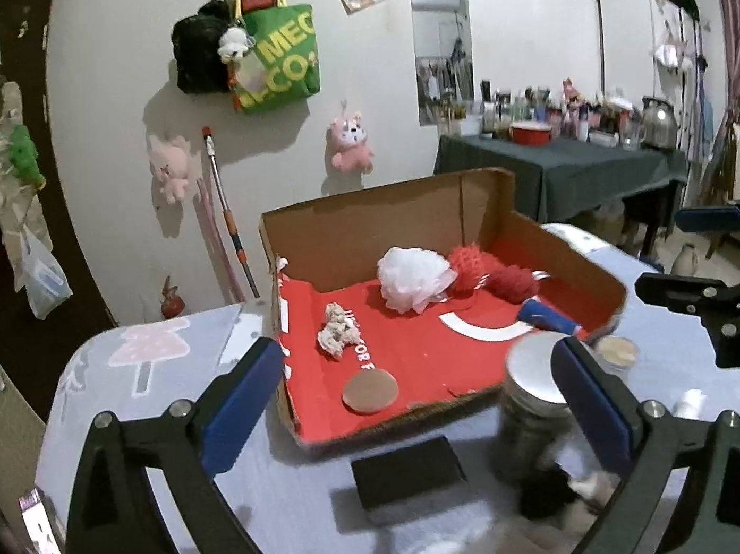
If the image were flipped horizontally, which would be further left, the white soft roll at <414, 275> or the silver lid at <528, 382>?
The silver lid

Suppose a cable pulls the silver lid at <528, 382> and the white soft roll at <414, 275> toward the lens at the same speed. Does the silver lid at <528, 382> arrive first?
Yes

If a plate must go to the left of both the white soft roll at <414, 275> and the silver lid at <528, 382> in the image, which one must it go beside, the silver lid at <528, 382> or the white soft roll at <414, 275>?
The white soft roll

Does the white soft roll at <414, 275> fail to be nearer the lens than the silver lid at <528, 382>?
Yes

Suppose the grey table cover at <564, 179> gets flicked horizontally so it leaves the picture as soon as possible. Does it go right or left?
Right

